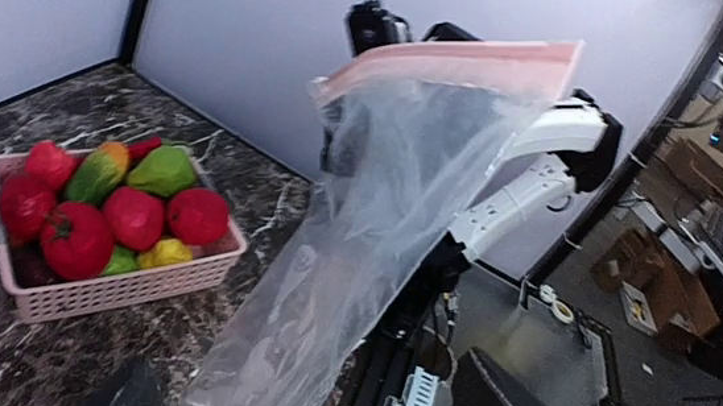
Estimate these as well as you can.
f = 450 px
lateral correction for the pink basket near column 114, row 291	left
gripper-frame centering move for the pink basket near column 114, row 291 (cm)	21 left, then 26 down
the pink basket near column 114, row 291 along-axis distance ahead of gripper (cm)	29
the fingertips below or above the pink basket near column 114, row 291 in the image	below
